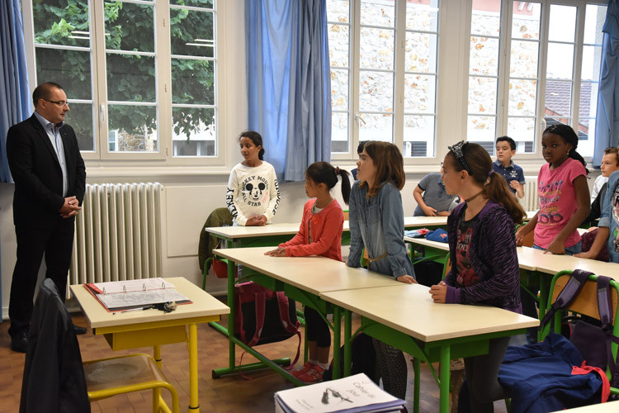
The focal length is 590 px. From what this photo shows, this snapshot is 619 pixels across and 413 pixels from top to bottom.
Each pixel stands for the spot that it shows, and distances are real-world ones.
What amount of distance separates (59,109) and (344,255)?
2.98 metres

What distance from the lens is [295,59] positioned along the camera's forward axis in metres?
5.22

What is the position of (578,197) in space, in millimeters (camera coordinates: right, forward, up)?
(1467, 3193, 47)

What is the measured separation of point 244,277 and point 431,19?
405 cm

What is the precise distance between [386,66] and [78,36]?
2907 mm

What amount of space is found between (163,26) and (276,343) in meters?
2.80

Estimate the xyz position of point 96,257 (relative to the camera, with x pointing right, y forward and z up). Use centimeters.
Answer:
(-169, 465, -40)

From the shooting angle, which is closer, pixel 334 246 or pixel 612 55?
pixel 334 246

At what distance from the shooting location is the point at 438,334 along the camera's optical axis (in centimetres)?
177

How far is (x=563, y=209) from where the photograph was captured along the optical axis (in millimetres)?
3297

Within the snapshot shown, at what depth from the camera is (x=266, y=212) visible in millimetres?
4715

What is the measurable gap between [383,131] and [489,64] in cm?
147

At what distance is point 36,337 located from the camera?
1750 mm

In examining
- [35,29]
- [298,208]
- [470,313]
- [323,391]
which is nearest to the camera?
[323,391]

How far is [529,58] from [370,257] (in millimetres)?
4683

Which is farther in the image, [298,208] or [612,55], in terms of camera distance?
[612,55]

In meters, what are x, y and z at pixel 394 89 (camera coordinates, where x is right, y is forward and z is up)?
(0.87, 6.01, 1.20)

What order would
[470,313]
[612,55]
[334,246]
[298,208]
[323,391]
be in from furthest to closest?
[612,55] → [298,208] → [334,246] → [470,313] → [323,391]

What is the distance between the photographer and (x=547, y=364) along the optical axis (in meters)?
2.10

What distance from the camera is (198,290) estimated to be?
245 cm

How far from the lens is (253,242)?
4.20 m

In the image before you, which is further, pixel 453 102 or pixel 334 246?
pixel 453 102

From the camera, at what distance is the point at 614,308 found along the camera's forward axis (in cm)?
227
